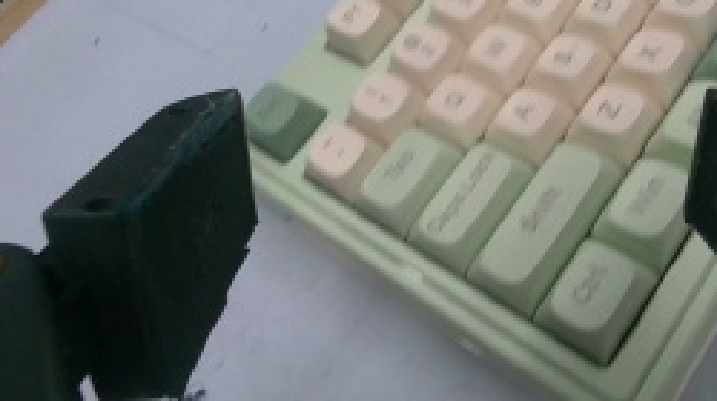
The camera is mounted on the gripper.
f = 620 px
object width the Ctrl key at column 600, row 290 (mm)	17
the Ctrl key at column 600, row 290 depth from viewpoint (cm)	12.8
